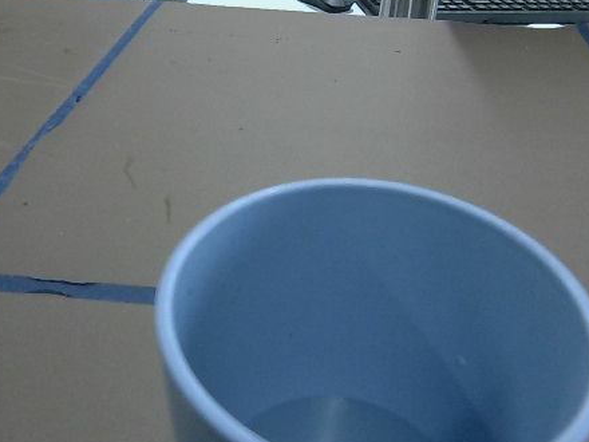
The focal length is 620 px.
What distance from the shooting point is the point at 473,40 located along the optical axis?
0.55 m

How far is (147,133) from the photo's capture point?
380 millimetres

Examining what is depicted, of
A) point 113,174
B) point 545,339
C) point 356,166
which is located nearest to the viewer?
point 545,339

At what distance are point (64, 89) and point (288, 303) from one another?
1.084 ft

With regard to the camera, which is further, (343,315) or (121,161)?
(121,161)

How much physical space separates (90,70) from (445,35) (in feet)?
1.01

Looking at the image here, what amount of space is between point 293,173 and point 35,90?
20.1 cm

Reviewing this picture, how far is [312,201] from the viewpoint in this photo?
14.3 centimetres

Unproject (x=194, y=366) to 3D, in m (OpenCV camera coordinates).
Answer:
(-0.022, 0.032, 0.137)

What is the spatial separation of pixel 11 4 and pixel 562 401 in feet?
1.94

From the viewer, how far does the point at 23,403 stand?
0.709 feet

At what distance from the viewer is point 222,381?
0.15 metres

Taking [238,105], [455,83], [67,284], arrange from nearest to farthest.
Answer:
[67,284]
[238,105]
[455,83]

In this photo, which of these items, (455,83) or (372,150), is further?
(455,83)

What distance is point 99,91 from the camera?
0.42m

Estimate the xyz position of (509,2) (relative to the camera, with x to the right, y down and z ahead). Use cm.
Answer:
(32.8, -33.4, 94.1)

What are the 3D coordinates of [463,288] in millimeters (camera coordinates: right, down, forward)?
(39, 16, 144)

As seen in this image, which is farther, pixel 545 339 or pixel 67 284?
pixel 67 284

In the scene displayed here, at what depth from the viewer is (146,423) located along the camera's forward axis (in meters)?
0.21

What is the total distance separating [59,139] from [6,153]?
0.03 m

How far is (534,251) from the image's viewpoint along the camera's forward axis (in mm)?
127

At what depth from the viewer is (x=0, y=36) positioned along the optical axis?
49.8 centimetres

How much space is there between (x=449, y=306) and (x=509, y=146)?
27.1cm
